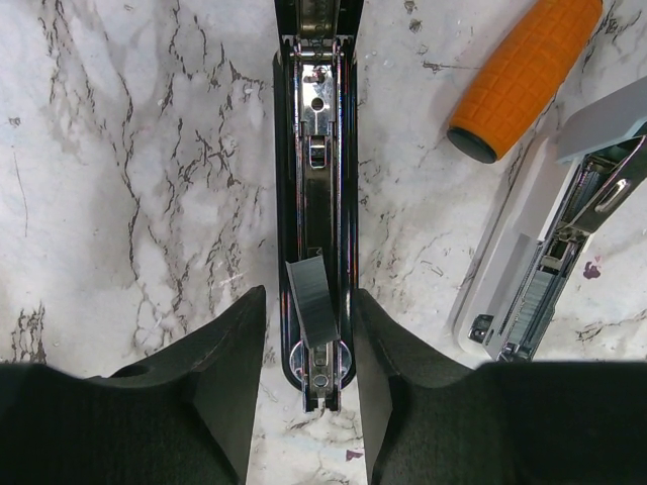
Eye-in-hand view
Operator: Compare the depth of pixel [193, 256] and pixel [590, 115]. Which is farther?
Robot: Pixel [193, 256]
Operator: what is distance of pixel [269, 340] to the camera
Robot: 0.190 m
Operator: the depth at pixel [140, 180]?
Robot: 0.165 m
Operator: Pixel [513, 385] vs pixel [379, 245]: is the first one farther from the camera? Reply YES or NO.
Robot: NO
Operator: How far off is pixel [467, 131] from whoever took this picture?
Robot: 0.143 m
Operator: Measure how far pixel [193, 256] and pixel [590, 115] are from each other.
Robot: 0.164 m
